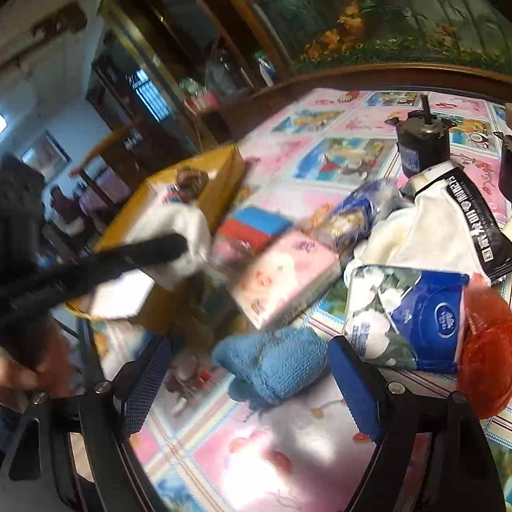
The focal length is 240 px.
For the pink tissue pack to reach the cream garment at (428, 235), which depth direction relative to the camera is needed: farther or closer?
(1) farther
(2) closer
2

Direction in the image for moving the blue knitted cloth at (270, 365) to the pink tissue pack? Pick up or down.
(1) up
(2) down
1

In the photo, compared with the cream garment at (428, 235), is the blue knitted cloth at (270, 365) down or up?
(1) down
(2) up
1

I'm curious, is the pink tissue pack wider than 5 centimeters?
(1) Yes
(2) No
1

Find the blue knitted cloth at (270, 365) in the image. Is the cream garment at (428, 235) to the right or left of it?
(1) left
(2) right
2

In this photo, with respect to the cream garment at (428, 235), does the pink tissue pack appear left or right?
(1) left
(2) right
1

